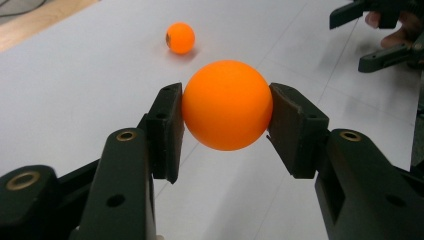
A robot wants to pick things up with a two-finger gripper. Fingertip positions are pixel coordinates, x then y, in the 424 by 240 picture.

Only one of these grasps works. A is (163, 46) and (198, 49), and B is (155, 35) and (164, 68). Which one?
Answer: A

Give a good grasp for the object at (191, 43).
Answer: [[161, 50], [200, 45]]

